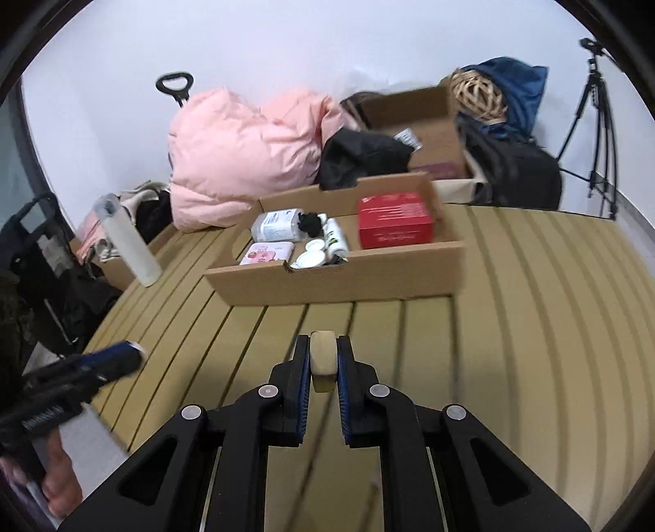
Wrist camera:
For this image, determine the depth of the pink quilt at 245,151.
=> Estimated at 16.9 inches.
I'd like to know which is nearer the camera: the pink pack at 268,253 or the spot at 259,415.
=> The spot at 259,415.
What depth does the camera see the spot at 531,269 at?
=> 9.7 inches or so.
